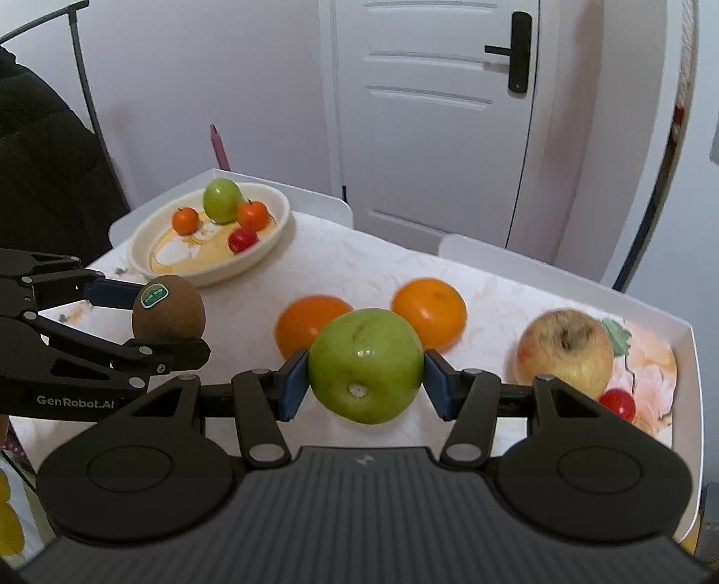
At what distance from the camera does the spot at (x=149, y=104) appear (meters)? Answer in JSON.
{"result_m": 0.683}
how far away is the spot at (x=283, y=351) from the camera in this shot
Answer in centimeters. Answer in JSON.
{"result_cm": 22.6}
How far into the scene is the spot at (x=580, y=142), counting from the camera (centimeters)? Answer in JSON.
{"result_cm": 83.3}
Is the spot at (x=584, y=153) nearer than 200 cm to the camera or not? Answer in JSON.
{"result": true}
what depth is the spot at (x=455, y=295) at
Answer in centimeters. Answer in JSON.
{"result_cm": 24.3}
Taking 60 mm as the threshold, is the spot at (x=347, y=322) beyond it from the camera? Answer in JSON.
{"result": true}
